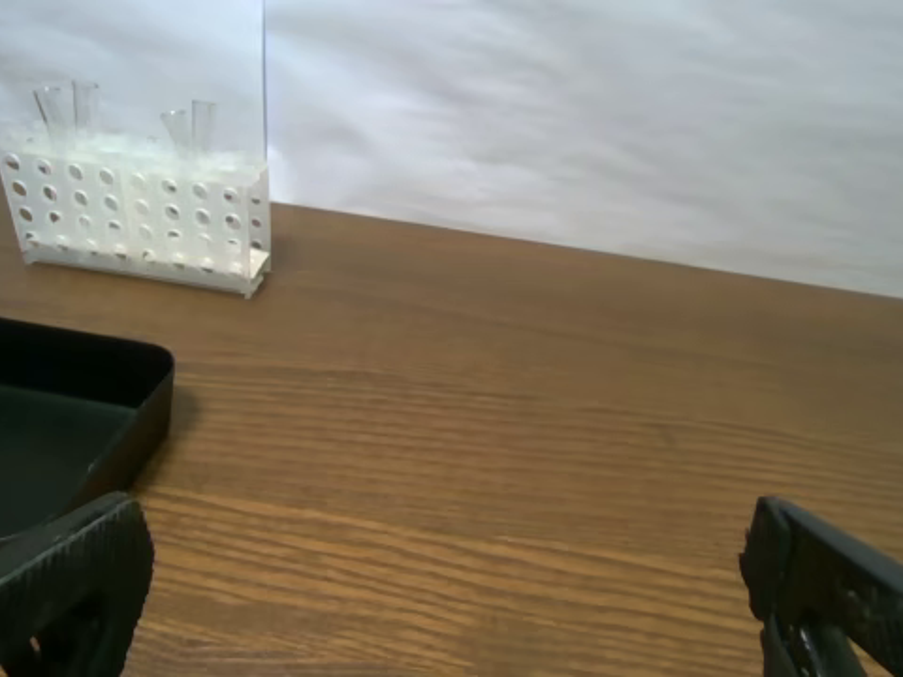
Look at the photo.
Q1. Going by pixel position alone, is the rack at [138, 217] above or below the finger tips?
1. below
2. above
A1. 2

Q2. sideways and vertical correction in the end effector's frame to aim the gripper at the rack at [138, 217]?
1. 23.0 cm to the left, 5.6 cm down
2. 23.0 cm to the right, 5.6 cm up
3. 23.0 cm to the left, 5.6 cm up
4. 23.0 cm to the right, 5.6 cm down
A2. 1

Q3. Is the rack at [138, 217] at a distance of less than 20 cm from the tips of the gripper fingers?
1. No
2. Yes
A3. 1

